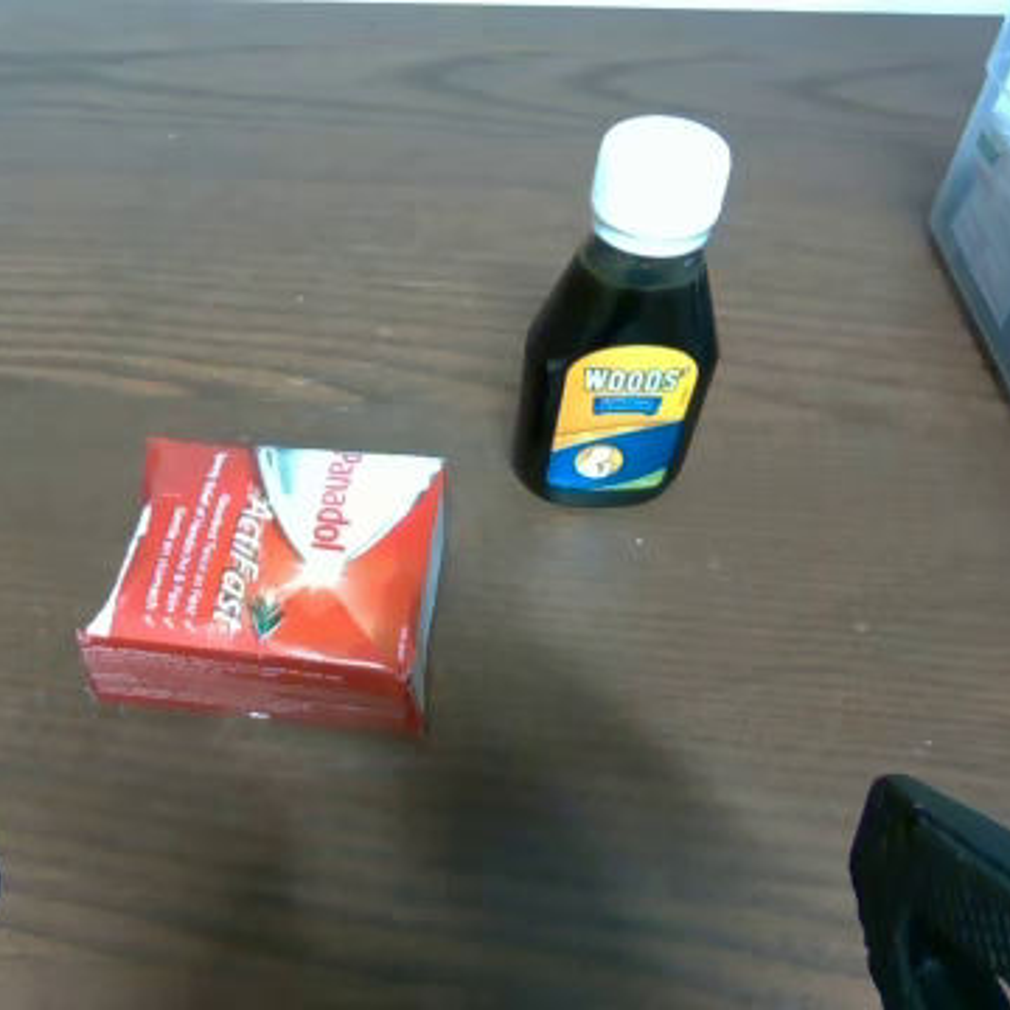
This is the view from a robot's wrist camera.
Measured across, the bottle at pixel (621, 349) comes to 4 centimetres.
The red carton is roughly 8 centimetres across.
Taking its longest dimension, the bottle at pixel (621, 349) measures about 11 centimetres.
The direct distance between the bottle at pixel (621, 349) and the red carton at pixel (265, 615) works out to 11 centimetres.
